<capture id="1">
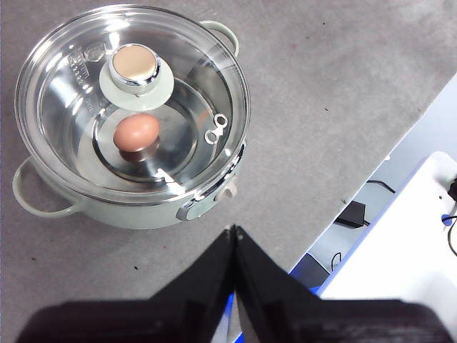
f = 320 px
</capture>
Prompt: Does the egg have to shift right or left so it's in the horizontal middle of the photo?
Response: right

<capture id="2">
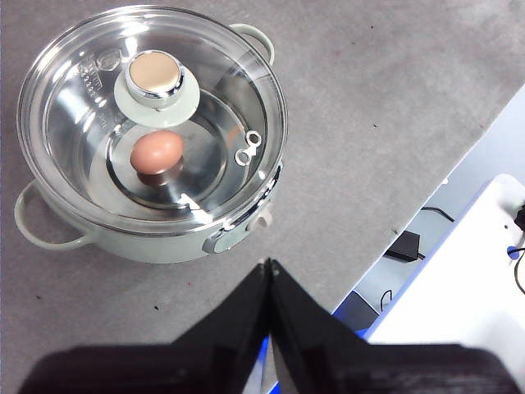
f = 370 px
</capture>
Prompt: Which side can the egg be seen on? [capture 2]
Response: left

